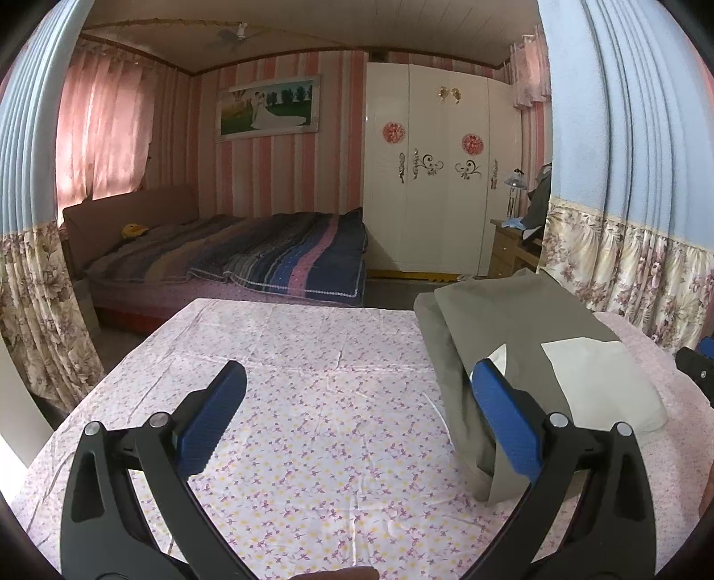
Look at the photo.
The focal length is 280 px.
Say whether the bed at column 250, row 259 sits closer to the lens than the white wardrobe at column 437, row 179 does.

yes

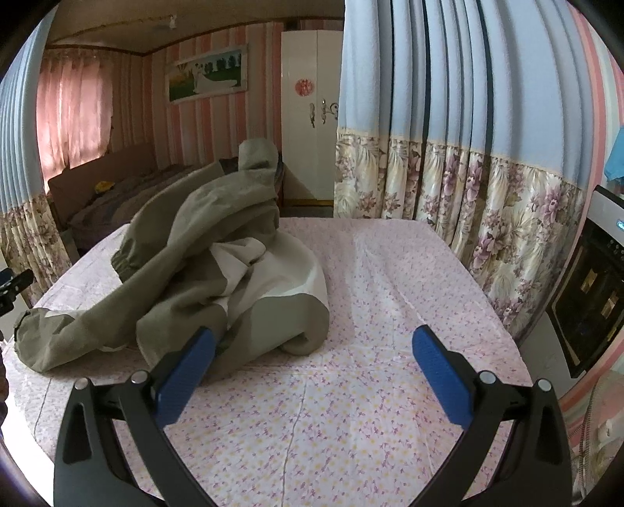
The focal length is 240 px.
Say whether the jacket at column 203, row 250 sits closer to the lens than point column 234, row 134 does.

yes

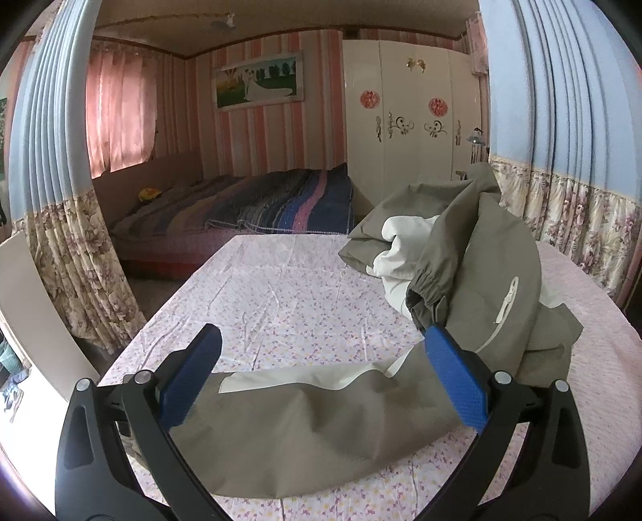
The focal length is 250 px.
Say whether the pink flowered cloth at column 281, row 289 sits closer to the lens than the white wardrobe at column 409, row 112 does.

yes

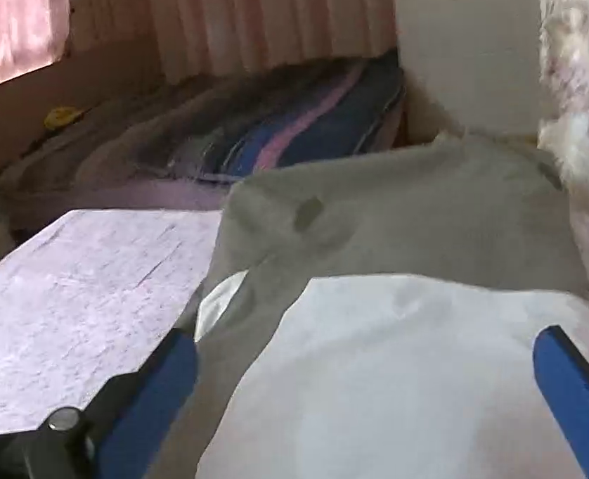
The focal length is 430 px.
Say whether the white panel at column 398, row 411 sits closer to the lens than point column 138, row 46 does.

yes

